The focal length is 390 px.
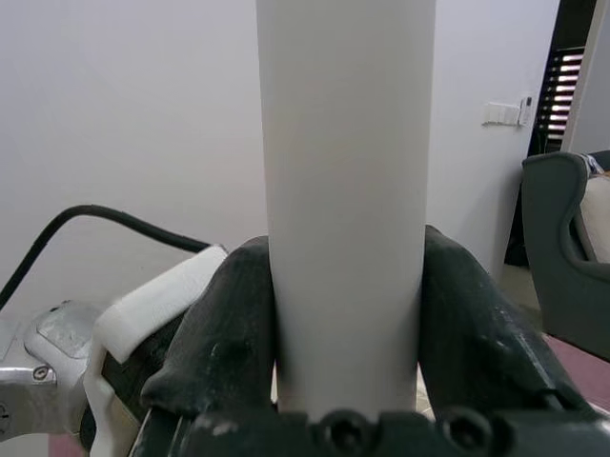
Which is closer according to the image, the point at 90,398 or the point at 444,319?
the point at 444,319

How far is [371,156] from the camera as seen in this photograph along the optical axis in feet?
0.219

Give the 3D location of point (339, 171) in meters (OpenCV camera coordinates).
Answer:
(0.006, -0.009, 0.068)

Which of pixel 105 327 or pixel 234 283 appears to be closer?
pixel 234 283

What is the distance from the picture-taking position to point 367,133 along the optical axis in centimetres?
6.6

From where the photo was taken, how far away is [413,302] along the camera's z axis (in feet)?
0.247

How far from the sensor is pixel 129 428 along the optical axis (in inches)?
5.62

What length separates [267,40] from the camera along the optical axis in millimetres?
69

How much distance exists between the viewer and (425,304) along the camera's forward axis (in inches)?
2.94

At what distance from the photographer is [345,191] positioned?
6.8 centimetres

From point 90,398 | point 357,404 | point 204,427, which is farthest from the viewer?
point 90,398

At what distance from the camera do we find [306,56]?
65 millimetres

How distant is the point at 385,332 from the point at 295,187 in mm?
33

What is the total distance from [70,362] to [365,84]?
0.180 m

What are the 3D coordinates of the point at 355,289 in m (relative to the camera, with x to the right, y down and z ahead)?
(0.009, 0.013, 0.072)

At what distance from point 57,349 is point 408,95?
0.191 meters

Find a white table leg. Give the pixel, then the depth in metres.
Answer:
(345, 190), 0.068 metres
